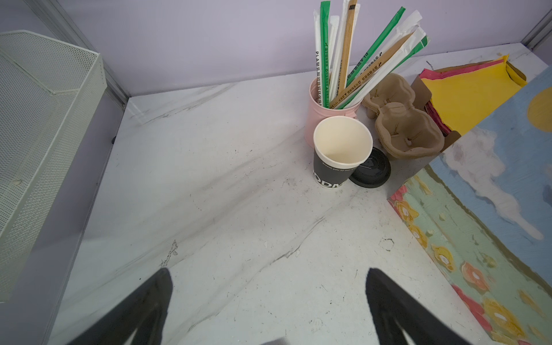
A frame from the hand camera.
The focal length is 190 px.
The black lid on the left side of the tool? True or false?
false
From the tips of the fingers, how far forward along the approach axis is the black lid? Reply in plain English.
Along where the gripper points, the separation between its tips and the black lid is 26.3 centimeters.
